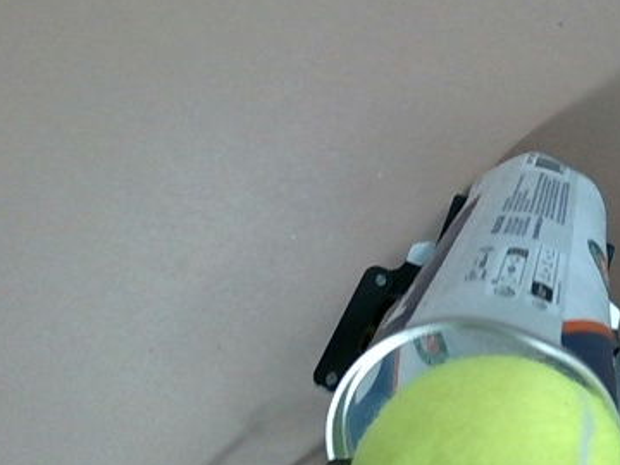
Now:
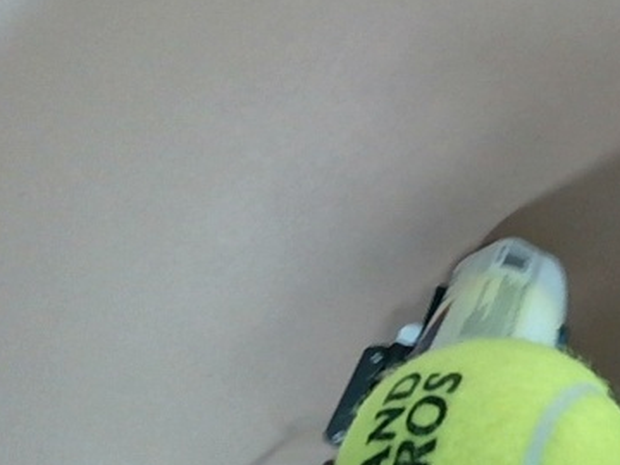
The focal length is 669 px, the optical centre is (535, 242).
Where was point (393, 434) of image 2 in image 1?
moved
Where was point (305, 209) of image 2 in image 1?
[281, 125]
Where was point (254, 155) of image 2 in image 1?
[219, 58]
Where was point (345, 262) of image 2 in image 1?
[328, 193]
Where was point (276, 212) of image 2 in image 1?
[245, 131]
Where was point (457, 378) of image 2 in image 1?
moved
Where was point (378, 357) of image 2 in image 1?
[382, 279]
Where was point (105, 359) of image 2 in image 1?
[24, 333]
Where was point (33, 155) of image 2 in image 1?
out of view
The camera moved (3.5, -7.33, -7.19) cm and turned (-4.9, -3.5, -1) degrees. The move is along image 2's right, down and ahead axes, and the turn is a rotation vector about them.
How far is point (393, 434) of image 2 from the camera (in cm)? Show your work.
Match in image 1: it moved, so can't triangulate
Depth by eye: about 12.5 cm
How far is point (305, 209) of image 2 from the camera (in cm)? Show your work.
Match in image 1: (281, 125)
Lens distortion: small
Corrected for the turn = (281, 125) rotated by (4.9, 3.5, 1) degrees = (325, 64)
Disparity in y = 64 - 209 = -145 px
Pixels from centre = 64 - 242 = -178 px
Depth = (focal length * move down - pixels from centre * move ahead) / disparity = (669 * (-7.33) - (-178) * (-7.19)) / (-145) = (-4903.77 - 1279.82) / (-145) = -6183.59 / (-145) = 42.6 cm
